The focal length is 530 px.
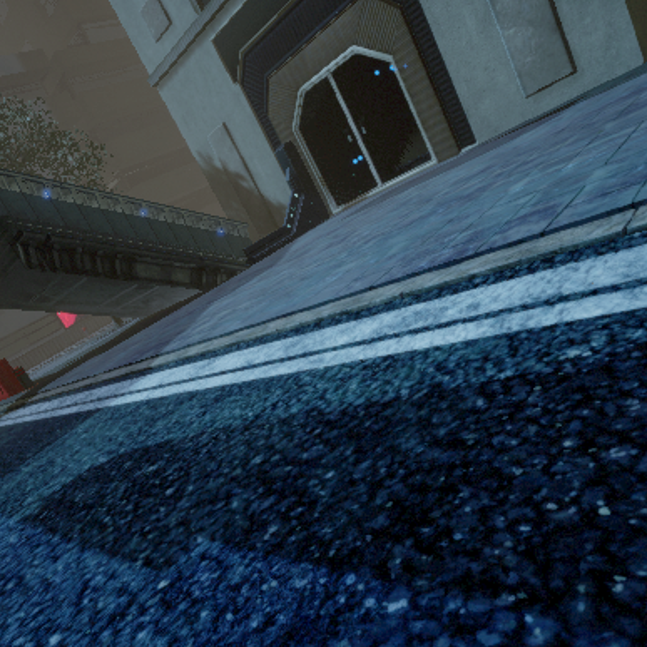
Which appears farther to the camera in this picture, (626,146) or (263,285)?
(263,285)

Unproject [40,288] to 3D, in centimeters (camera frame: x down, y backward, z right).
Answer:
(-78, -1197, -649)

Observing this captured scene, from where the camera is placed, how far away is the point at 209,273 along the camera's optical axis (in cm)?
1261

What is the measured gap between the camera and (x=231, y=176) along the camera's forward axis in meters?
17.1

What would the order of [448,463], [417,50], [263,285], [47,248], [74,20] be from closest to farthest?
[448,463] → [263,285] → [47,248] → [417,50] → [74,20]

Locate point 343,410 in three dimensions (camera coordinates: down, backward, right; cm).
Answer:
(35, -212, 7)

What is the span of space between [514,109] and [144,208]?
8.00m

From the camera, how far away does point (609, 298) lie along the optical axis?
1.93 m

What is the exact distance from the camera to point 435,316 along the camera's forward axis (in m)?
2.67

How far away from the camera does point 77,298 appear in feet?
42.9

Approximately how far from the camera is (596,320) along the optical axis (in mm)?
1822

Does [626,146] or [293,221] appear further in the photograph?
[293,221]

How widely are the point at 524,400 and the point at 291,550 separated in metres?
0.78

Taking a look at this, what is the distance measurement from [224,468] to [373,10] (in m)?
12.6

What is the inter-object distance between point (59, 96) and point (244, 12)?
851 inches

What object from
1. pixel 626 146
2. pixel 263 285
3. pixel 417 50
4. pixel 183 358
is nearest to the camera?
pixel 626 146

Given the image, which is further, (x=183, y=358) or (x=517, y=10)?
(x=517, y=10)

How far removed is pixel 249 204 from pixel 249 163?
1.32 metres

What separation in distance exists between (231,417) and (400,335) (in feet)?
3.17

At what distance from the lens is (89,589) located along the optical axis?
1.73 m

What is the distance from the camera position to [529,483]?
122 cm

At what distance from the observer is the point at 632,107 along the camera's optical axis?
5596mm

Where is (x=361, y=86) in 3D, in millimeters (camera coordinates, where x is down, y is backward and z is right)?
(-5633, -13320, 870)
